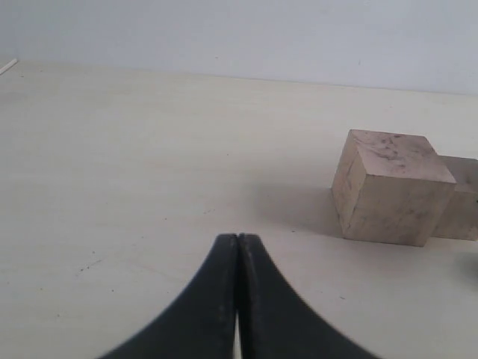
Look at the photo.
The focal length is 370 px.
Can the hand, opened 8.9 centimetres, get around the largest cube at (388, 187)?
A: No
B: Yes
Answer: A: No
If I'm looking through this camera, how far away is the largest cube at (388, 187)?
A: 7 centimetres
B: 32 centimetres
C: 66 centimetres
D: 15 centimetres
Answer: B: 32 centimetres
